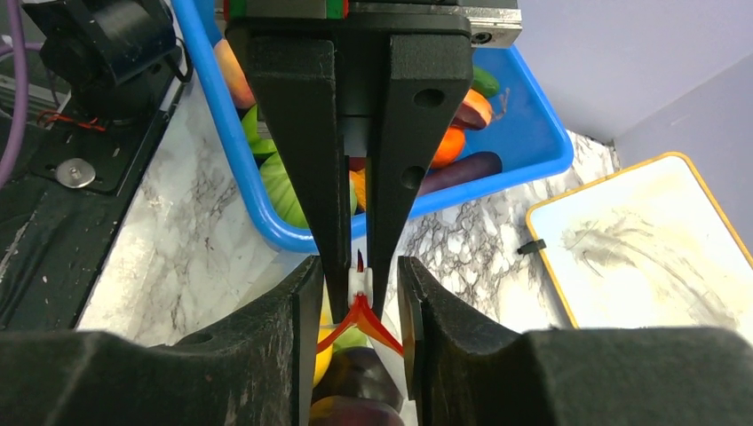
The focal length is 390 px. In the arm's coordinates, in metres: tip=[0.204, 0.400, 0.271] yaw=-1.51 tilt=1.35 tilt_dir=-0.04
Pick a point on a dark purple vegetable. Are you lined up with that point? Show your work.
Dark purple vegetable: pixel (479, 164)
Where the gripper would land if lowered vertically: (361, 263)
Offset right in the picture ≈ 0.247 m
Offset up in the picture ≈ 0.230 m
Picture right, in the arm's axes = (cos(yaw), sin(yaw)) = (cos(-1.51), sin(-1.51)) = (0.061, -0.998)
Picture up, in the arm's axes = (-sin(yaw), cos(yaw)) = (0.998, 0.061)
Move = offset right × picture right + offset up × picture up = 0.247 × (0.061, -0.998) + 0.230 × (0.998, 0.061) = (0.245, -0.232) m
Goal = tip + move = (0.204, 0.400) + (0.245, -0.232) = (0.449, 0.168) m
Length of the move = √(0.245² + (-0.232)²) = 0.337 m
Lined up (within 0.02 m)? 0.337 ≥ 0.02, so no
